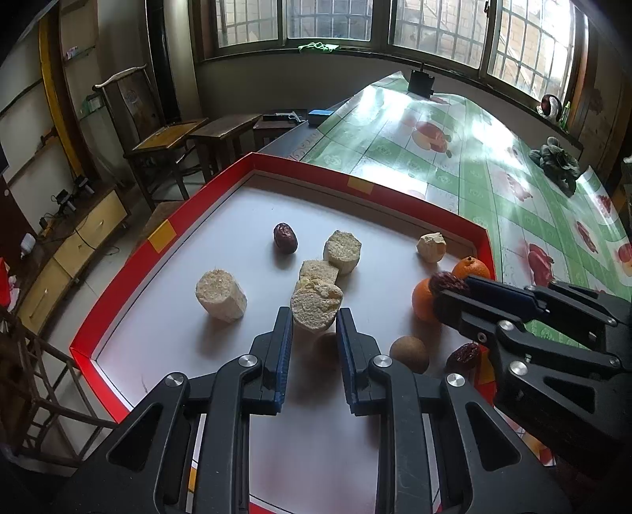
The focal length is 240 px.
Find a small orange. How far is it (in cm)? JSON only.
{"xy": [468, 266], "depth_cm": 15.4}
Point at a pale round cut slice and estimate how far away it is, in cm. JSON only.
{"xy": [220, 295], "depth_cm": 13.4}
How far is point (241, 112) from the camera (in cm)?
149.3
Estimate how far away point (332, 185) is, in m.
0.236
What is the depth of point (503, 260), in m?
0.206
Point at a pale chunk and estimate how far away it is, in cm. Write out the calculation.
Position in the image: (315, 304)
Edge pixels: (292, 295), (335, 313)
Apparent size = √((335 - 292)² + (313 - 295)²) = 47 px
Real size ≈ 2.4 cm
Depth = focal length · real size / apparent size = 240 · 2.4 / 47 = 12.3 cm
